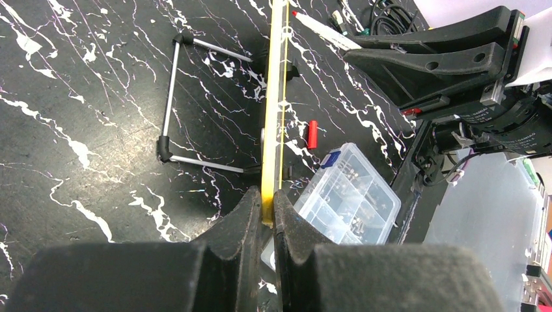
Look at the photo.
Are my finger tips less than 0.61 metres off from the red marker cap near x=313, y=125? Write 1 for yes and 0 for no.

1

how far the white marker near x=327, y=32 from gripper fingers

0.185 metres

